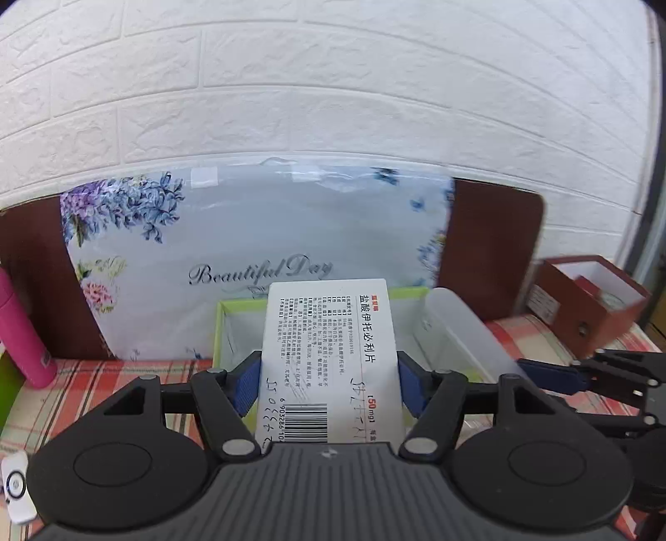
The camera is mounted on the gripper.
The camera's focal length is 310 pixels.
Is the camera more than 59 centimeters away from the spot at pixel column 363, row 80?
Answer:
Nope.
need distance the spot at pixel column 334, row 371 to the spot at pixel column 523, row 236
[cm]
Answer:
45.0 centimeters.
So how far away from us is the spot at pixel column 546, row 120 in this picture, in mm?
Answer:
352 millimeters.
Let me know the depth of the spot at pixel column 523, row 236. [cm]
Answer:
43.1 centimeters.
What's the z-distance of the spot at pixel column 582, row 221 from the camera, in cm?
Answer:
48.3 centimeters.
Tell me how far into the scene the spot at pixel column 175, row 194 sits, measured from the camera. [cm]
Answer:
28.9 centimeters.
